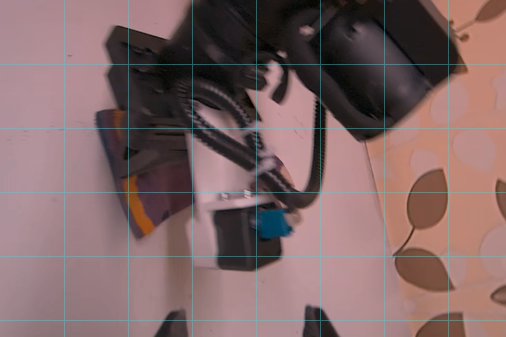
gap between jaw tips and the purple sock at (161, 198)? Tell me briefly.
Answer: 21.6 cm away.
